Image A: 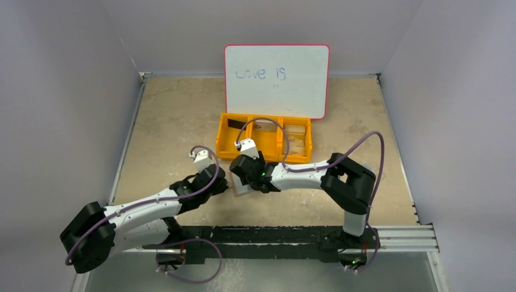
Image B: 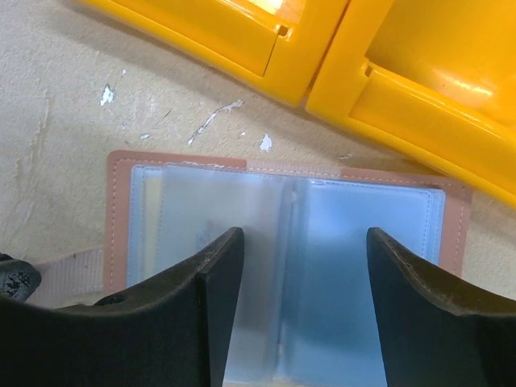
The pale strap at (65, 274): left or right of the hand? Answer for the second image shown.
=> left
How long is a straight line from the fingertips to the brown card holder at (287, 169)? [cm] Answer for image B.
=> 3.1 cm
